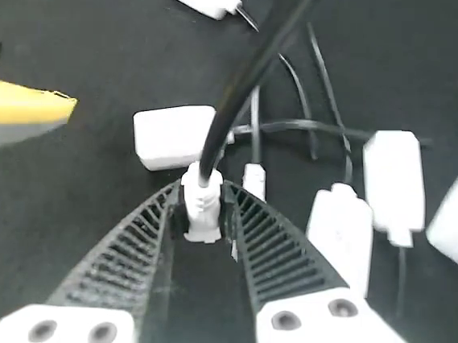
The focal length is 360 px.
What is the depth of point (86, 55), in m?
0.268
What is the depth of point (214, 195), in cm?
12.0
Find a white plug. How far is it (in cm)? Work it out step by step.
Pixel: (392, 159)
Endpoints: (391, 131), (398, 245)
Size in pixels = sqrt((398 - 391)^2 + (245 - 131)^2) = 114 px
Physical size: about 6.2 cm
Depth = focal length * physical size / size in pixels = 360 * 6.2 / 114 = 19.6 cm
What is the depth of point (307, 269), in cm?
8.9
